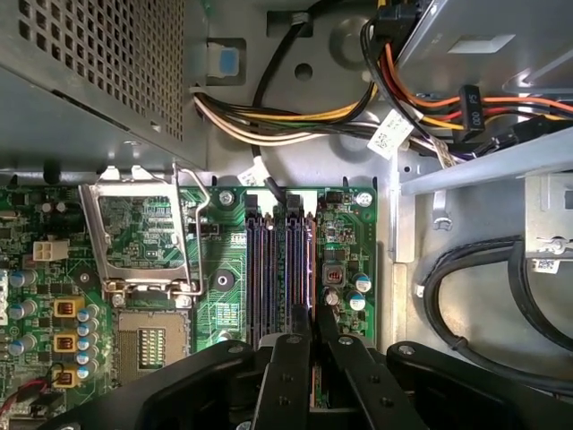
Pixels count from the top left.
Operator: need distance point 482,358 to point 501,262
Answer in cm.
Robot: It's about 5.4 centimetres.
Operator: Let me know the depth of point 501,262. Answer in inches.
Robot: It's about 7.8 inches away.
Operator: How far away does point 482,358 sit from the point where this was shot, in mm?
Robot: 186 millimetres, roughly.
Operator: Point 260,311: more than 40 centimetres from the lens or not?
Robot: no
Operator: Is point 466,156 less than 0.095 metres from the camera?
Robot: no
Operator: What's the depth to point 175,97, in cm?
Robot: Looks like 14.8 centimetres.
